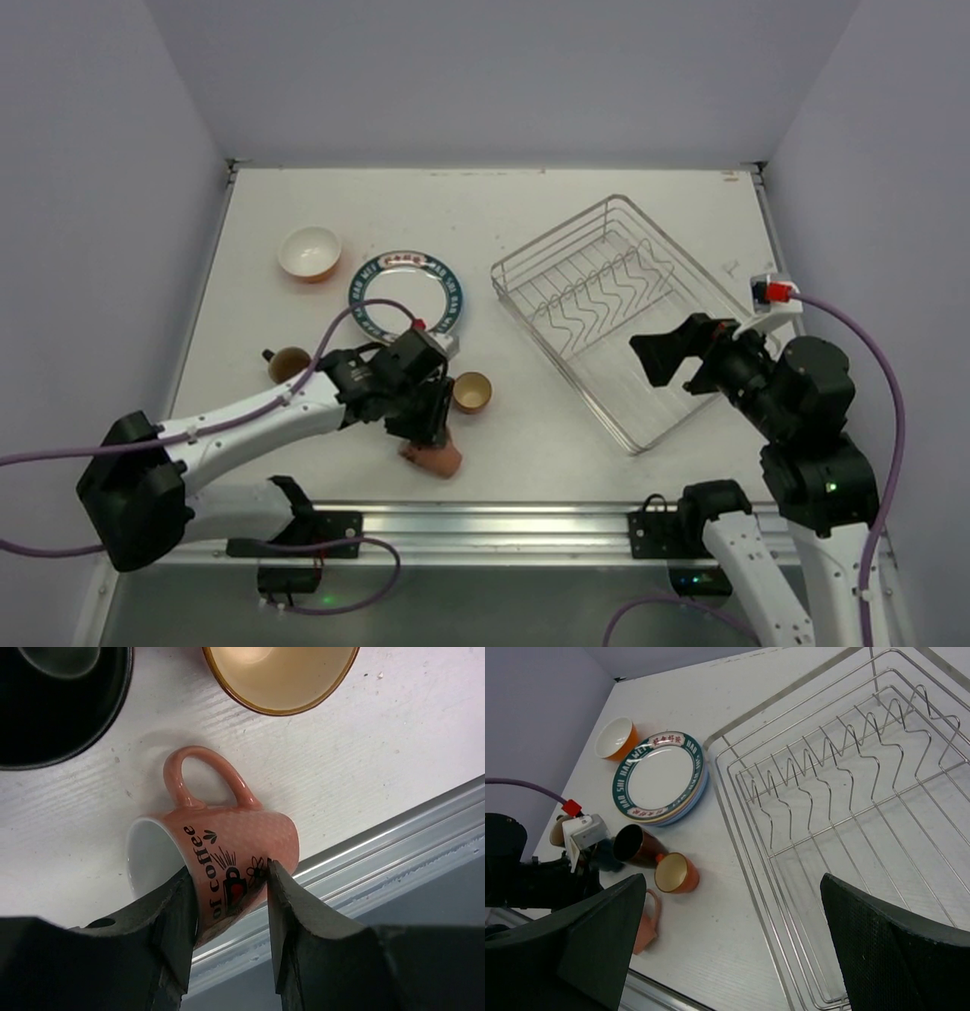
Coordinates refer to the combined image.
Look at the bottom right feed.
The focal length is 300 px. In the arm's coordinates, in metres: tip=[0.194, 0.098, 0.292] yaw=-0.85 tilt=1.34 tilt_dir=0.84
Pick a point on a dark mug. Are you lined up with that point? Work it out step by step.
Dark mug: at (636, 846)
Going straight down, the gripper lands at: (834, 930)
Error right in the image ≈ -0.300 m
Error up in the image ≈ 0.150 m
Image right, in the arm's axes = (cos(yaw), sin(yaw)) = (cos(-0.85), sin(-0.85)) = (0.660, -0.751)
Image up, in the arm's axes = (-sin(yaw), cos(yaw)) = (0.751, 0.660)
Move = error right × image right + error up × image up = -0.300 × (0.660, -0.751) + 0.150 × (0.751, 0.660) = (-0.085, 0.324) m
Goal = tip + move = (0.194, 0.098) + (-0.085, 0.324) = (0.109, 0.422) m
Distance to move = √((-0.085)² + 0.324²) = 0.335 m
Lined up (within 0.02 m)? 0.335 ≥ 0.02, so no
